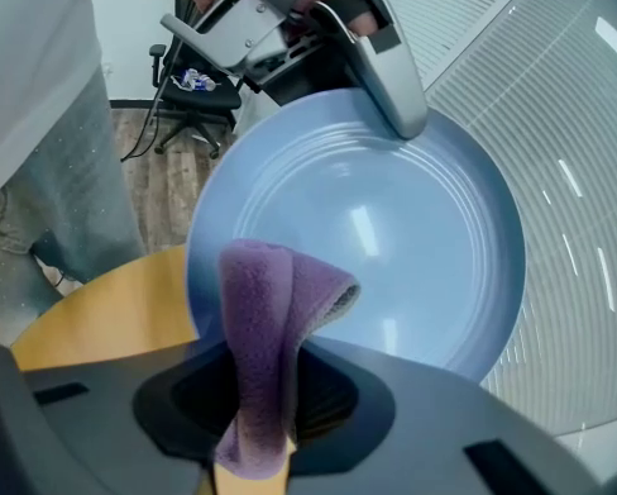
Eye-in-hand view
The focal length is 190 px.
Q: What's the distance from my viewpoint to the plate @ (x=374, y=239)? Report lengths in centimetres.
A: About 14.4 centimeters
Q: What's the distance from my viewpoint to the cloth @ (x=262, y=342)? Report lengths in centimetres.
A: About 7.9 centimeters
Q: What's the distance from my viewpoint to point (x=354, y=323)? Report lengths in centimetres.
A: About 15.2 centimeters
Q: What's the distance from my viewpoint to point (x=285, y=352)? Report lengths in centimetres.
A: About 8.2 centimeters
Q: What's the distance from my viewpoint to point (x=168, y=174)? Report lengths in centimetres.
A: About 93.4 centimeters
